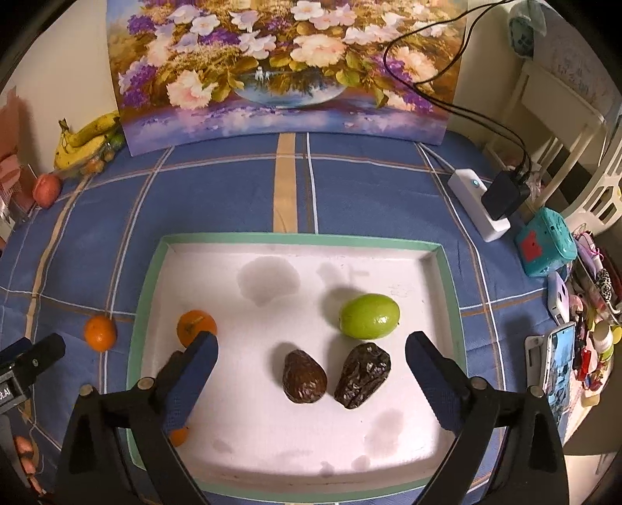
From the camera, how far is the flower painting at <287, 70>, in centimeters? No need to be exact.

25 centimeters.

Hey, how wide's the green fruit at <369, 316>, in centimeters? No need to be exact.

5 centimeters.

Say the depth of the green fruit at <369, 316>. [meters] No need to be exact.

0.17 meters.

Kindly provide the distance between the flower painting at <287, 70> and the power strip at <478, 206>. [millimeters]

329 millimeters.

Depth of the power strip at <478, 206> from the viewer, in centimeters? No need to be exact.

26 centimeters.

